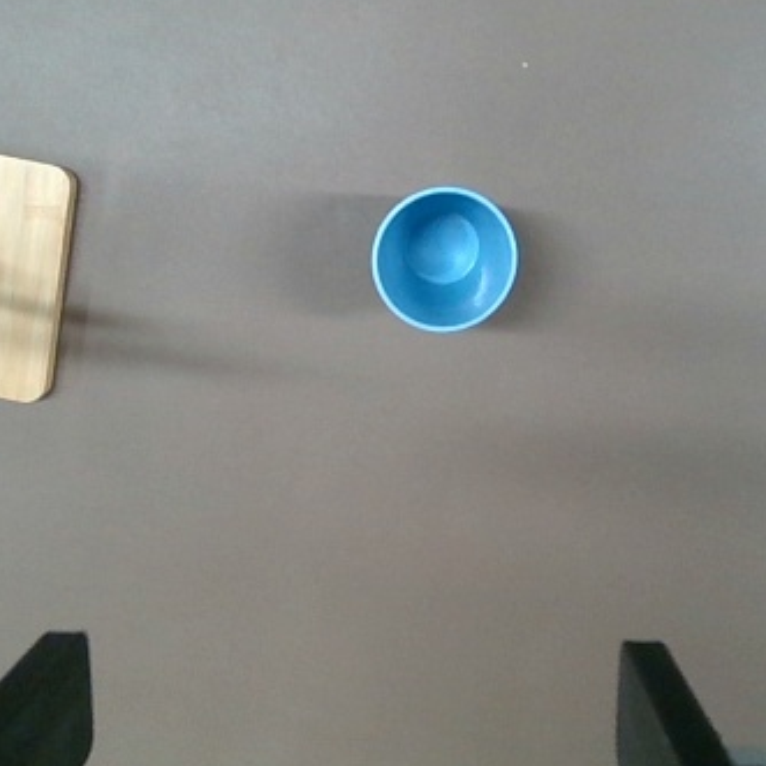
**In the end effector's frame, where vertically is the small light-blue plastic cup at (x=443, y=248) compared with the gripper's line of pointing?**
0.092m up

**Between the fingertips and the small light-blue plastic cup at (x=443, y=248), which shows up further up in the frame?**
the small light-blue plastic cup at (x=443, y=248)

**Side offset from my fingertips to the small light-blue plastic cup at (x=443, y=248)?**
0.029m to the right

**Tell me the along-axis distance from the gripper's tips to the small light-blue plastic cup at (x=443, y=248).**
0.425m

